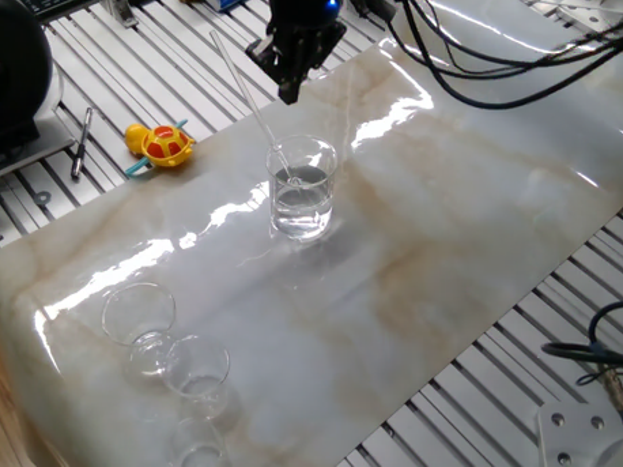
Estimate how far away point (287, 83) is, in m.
0.716
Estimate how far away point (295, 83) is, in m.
0.719
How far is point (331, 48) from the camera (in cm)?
71.1
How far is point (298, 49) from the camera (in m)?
0.667
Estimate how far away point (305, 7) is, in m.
0.611
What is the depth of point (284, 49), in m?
0.664
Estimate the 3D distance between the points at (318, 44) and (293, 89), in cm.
6.4
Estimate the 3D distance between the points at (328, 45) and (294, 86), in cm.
5.9
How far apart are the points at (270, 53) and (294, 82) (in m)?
0.064
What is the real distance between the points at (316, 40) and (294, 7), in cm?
6.4
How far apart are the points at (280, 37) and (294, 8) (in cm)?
3.9
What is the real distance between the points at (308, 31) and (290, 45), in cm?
2.4
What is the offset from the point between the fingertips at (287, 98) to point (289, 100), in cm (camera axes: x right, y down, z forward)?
0.2, 0.4, -1.4
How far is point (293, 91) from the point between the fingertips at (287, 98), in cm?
2.3
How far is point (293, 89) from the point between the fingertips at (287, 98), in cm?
2.7
